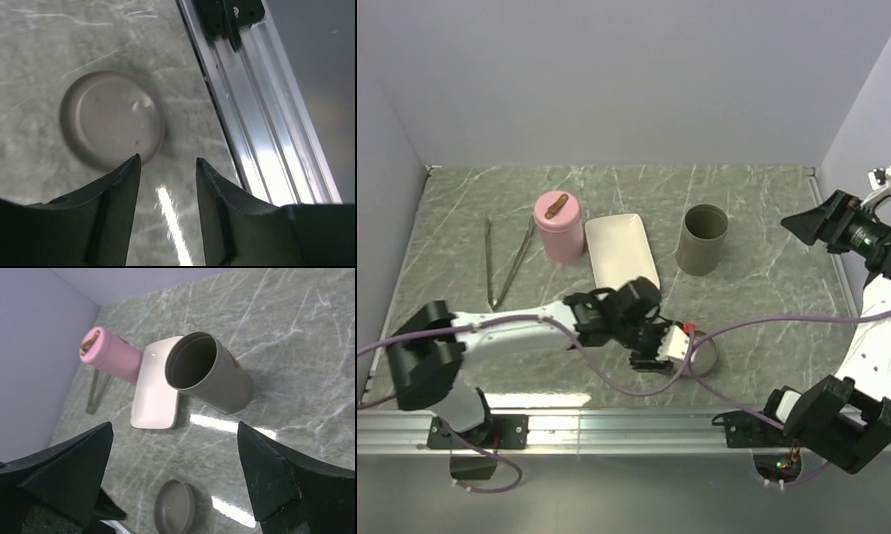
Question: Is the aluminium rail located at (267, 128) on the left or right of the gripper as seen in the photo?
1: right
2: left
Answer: 1

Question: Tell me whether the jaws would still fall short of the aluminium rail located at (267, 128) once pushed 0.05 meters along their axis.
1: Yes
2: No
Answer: 1

